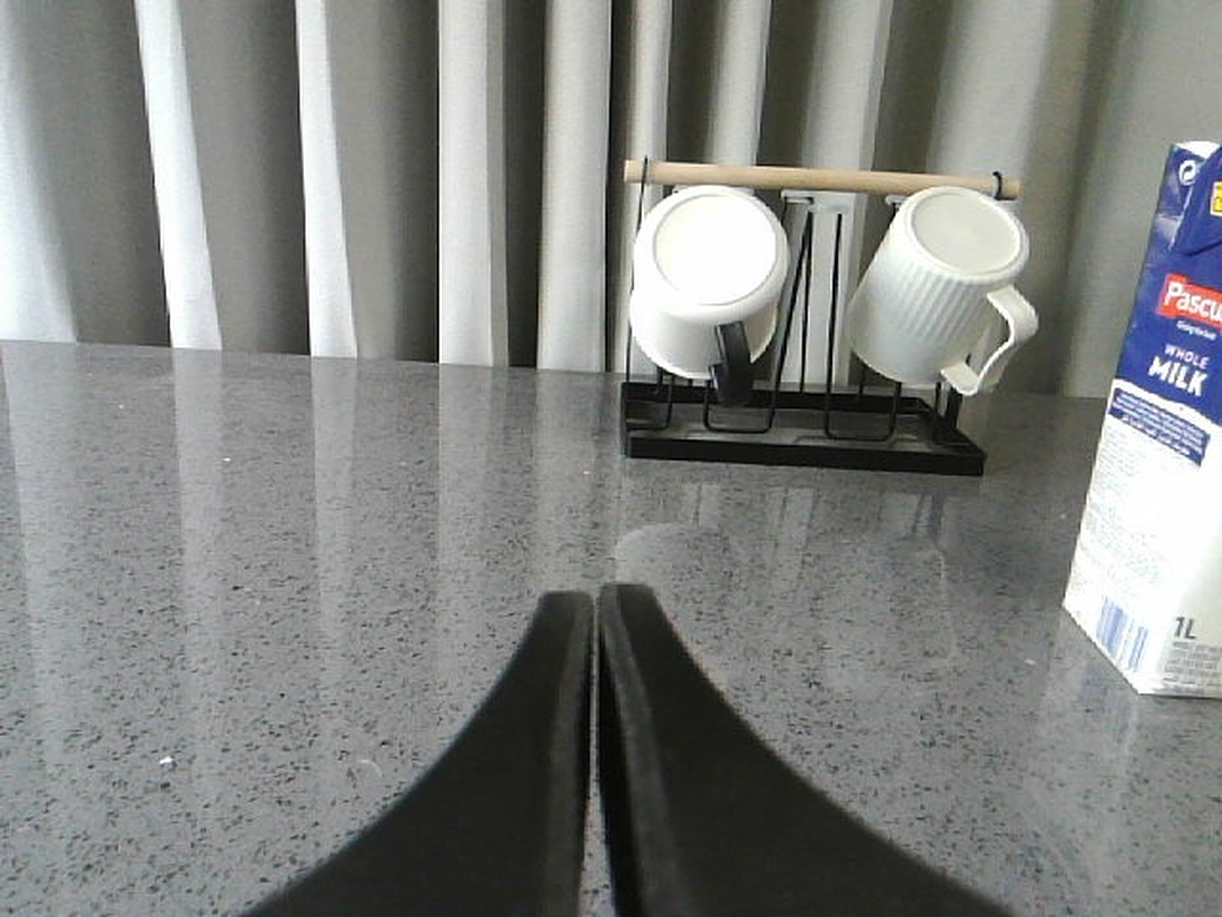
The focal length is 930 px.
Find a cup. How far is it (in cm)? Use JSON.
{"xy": [944, 268], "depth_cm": 51.4}
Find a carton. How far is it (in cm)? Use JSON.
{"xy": [1142, 593], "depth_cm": 36.2}
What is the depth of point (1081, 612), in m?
0.40
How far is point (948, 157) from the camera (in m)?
0.73
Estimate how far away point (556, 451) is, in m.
0.58
